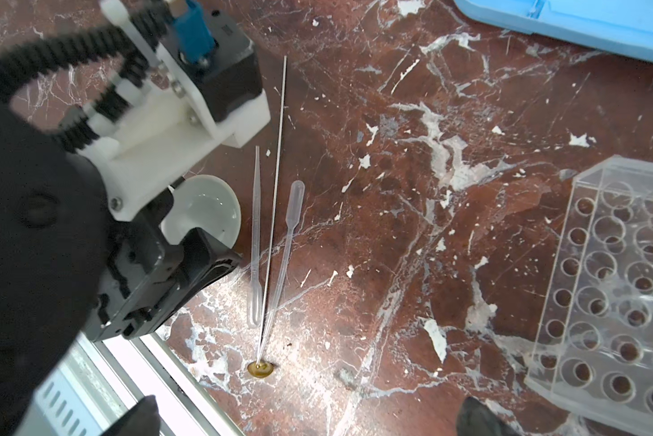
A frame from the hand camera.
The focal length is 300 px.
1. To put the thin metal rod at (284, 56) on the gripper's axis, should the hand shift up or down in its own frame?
To aim directly at the thin metal rod at (284, 56), the end effector must shift, in its own frame, up.
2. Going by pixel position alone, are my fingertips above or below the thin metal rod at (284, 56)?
The fingertips appear below the thin metal rod at (284, 56) in the camera image.
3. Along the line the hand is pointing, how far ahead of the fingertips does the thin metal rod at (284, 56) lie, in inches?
The thin metal rod at (284, 56) is 10 in ahead.
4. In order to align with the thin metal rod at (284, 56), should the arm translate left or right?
Left, as far as I can tell.
